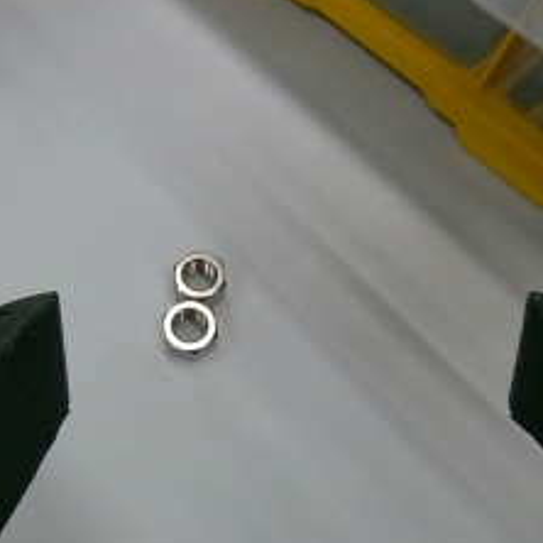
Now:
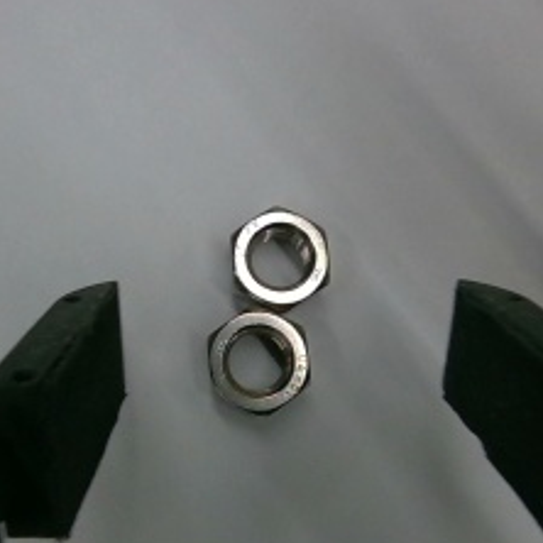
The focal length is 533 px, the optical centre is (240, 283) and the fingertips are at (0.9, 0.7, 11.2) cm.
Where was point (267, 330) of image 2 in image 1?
[194, 311]
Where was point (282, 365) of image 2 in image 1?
[204, 329]
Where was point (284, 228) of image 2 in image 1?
[201, 261]
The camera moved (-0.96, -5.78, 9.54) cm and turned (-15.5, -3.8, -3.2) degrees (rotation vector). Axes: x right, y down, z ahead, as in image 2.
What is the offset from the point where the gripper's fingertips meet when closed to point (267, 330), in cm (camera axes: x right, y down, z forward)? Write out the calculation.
In image 1: (194, 311)
Lens distortion: small
Corrected for the turn = (194, 311) rotated by (15.5, 3.8, 3.2) degrees = (232, 163)
Parallax in y = 163 − 330 = -167 px
Pixels from centre = 163 − 283 = -120 px
Depth = (focal length × move down − pixels from centre × move ahead) / parallax = (533 × (-5.78) − (-120) × 9.54) / (-167) = (-3080.74 − (-1144.8)) / (-167) = -1935.94 / (-167) = 11.6 cm
Right of the camera = (x − centre x) × depth / focal length = (267 − 240) × 11.6 / 533 = 0.6 cm
Down from the camera = (y − centre y) × depth / focal length = (330 − 283) × 11.6 / 533 = 1.0 cm
Offset = (right, down, depth) − fingertips = (0.6, 1.0, 11.6) − (0.9, 0.7, 11.2) = (-0.3, 0.3, 0.4) cm
If I closed now, would that point be between the fingertips? yes
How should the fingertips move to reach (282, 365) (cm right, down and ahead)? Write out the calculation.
In image 1: (204, 329)
Lens distortion: small
Corrected for the turn = (204, 329) rotated by (15.5, 3.8, 3.2) degrees = (241, 183)
Parallax in y = 183 − 365 = -182 px
Pixels from centre = 183 − 283 = -100 px
Depth = (focal length × move down − pixels from centre × move ahead) / parallax = (533 × (-5.78) − (-100) × 9.54) / (-182) = (-3080.74 − (-954)) / (-182) = -2126.74 / (-182) = 11.7 cm
Right of the camera = (x − centre x) × depth / focal length = (282 − 240) × 11.7 / 533 = 0.9 cm
Down from the camera = (y − centre y) × depth / focal length = (365 − 283) × 11.7 / 533 = 1.8 cm
Offset = (right, down, depth) − fingertips = (0.9, 1.8, 11.7) − (0.9, 0.7, 11.2) = (0.0, 1.1, 0.5) cm
If I closed now, would that point be between the fingertips? maybe
